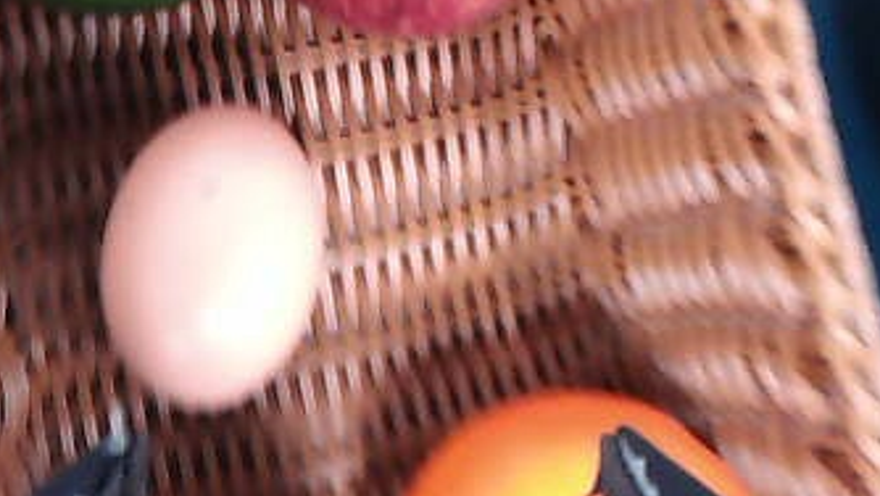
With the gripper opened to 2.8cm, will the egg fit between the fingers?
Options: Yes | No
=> No
